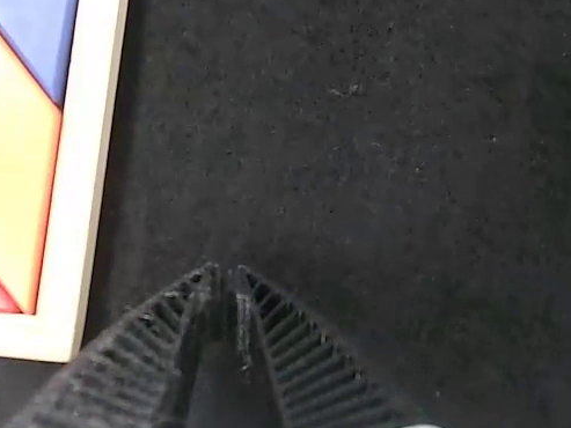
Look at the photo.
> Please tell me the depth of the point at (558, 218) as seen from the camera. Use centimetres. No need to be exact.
16 centimetres
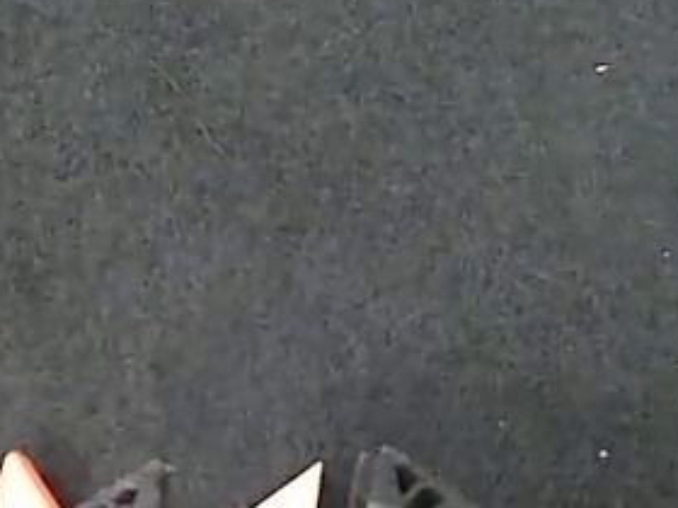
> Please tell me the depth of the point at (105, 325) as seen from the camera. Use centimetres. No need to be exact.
16 centimetres
